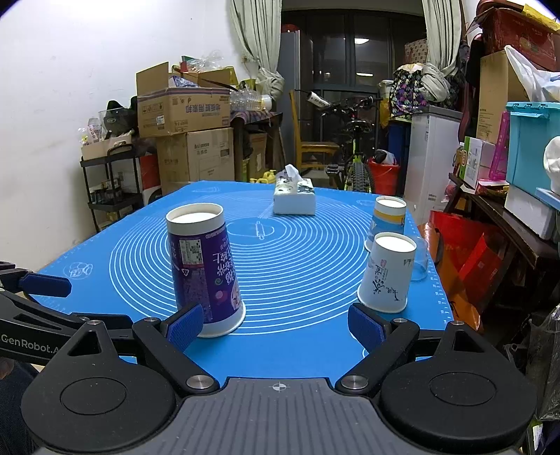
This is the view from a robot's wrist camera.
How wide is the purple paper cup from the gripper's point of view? 6.0 cm
